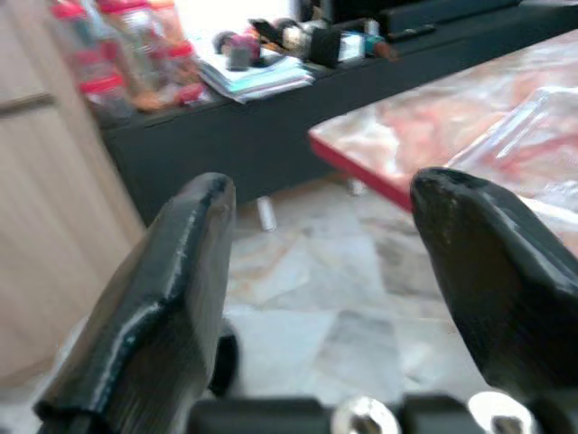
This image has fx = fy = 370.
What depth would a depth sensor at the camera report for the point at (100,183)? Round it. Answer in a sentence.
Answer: Seen from the camera, the point at (100,183) lies at a depth of 81 centimeters.
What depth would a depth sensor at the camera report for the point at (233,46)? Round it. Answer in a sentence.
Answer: Seen from the camera, the point at (233,46) lies at a depth of 99 centimeters.
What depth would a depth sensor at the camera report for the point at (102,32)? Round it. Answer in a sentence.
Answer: Seen from the camera, the point at (102,32) lies at a depth of 91 centimeters.
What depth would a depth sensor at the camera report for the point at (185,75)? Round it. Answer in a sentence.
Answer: Seen from the camera, the point at (185,75) lies at a depth of 106 centimeters.
